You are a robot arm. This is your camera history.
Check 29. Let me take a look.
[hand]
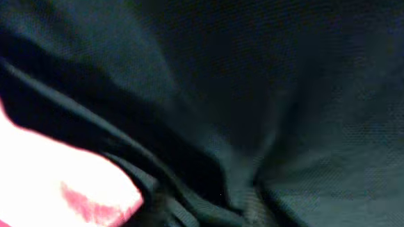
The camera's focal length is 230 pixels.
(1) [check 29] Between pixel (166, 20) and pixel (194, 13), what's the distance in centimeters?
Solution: 1.0 cm
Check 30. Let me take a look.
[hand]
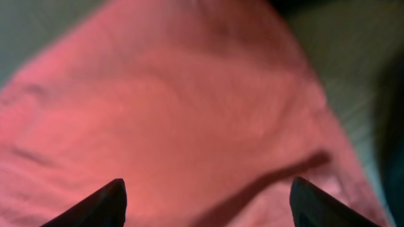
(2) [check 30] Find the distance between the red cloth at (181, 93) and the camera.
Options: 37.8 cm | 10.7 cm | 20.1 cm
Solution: 20.1 cm
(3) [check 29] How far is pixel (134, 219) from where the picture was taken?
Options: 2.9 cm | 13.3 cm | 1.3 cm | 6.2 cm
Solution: 6.2 cm
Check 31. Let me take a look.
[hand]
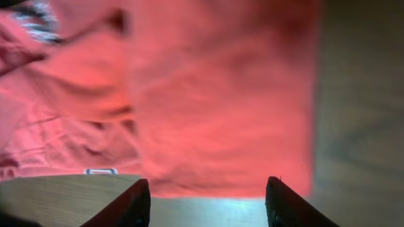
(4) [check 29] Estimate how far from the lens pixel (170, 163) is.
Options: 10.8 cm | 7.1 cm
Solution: 10.8 cm
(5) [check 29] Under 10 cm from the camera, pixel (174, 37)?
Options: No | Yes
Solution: Yes
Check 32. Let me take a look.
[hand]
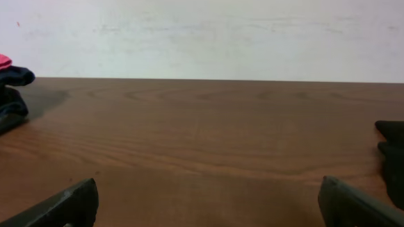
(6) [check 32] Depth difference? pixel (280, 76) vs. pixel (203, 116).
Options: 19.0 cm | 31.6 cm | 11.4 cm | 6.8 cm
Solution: 11.4 cm
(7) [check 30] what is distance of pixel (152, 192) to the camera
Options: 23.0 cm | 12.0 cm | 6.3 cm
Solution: 23.0 cm
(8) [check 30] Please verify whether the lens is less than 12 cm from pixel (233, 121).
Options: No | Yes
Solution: No
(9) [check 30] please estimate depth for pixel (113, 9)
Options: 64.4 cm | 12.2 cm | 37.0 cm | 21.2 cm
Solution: 21.2 cm
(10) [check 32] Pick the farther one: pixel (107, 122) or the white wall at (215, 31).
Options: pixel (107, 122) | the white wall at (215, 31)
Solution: the white wall at (215, 31)
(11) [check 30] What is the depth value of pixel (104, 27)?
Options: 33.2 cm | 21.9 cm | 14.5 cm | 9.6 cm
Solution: 21.9 cm
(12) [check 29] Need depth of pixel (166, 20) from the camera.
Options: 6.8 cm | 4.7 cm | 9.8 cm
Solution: 6.8 cm
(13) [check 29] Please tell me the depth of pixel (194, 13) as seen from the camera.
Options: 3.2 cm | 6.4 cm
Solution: 6.4 cm
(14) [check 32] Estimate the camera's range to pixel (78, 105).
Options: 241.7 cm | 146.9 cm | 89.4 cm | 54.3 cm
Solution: 54.3 cm
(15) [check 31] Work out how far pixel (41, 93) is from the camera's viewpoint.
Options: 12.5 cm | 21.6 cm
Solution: 21.6 cm
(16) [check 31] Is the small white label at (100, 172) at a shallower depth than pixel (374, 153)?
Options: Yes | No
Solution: No
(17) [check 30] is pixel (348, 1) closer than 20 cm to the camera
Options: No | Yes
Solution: Yes
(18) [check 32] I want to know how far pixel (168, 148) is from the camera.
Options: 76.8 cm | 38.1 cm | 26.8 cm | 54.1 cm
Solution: 38.1 cm
